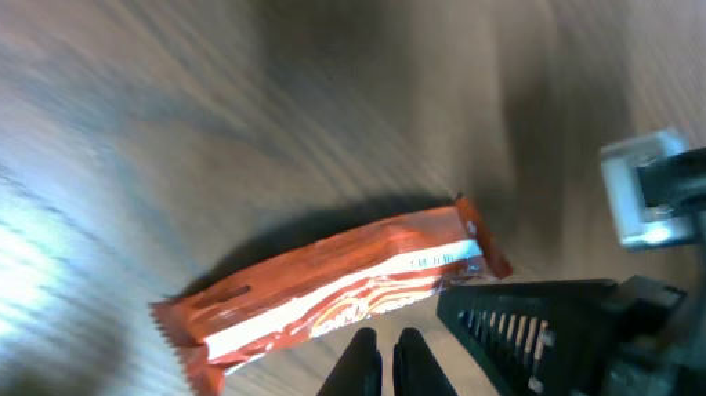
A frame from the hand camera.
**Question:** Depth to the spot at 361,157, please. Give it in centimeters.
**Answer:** 24.4 cm, roughly.

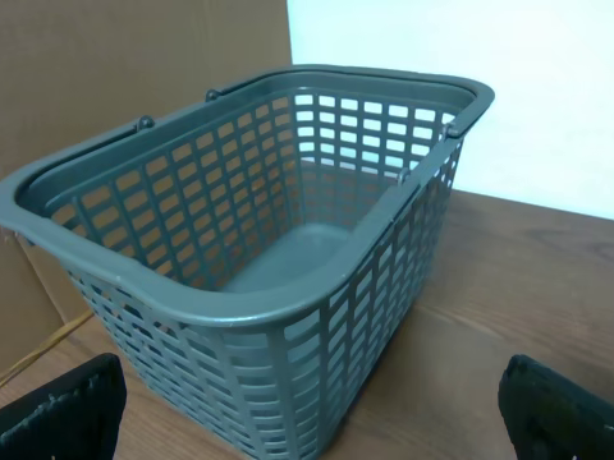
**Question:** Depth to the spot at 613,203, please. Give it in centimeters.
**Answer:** 68.2 cm, roughly.

